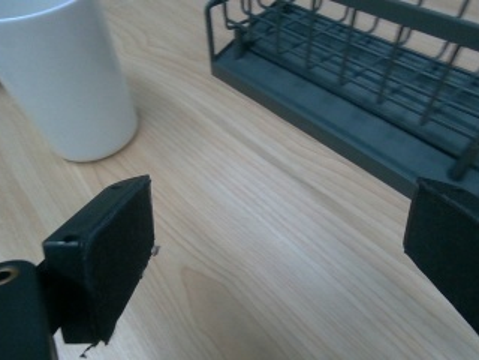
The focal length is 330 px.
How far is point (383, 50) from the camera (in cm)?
24.6
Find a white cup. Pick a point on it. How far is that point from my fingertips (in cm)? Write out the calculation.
Where the fingertips would meet: pixel (272, 198), depth ≈ 11.2 cm
White cup: pixel (41, 39), depth ≈ 16.2 cm
Forward = object depth - fingertip depth = 16.2 - 11.2 = 5.0 cm
Right of the fingertips ≈ -11.2 cm
Down from the fingertips ≈ -7.7 cm
Total distance = sqrt(forward^2 + right^2 + down^2) = sqrt(5.0^2 + (-11.2)^2 + (-7.7)^2) = 14.5 cm
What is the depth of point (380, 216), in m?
0.194
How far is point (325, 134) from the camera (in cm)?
22.8
